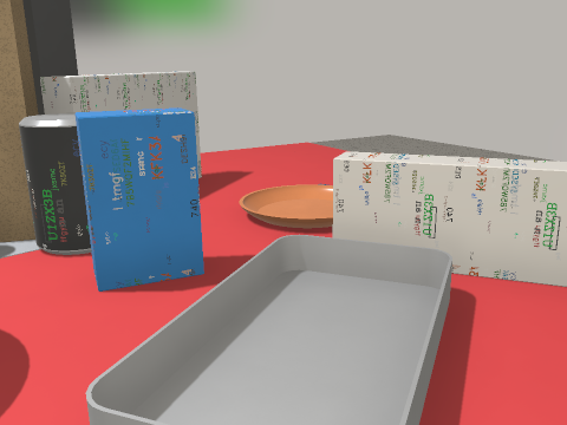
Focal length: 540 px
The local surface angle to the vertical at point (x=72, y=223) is 0 deg.
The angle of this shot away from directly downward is 74 deg.
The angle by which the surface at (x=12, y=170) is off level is 90 deg.
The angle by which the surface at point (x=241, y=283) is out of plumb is 0 deg.
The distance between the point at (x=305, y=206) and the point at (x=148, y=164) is 24.4 cm.
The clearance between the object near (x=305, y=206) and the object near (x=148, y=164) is 9.1 cm.
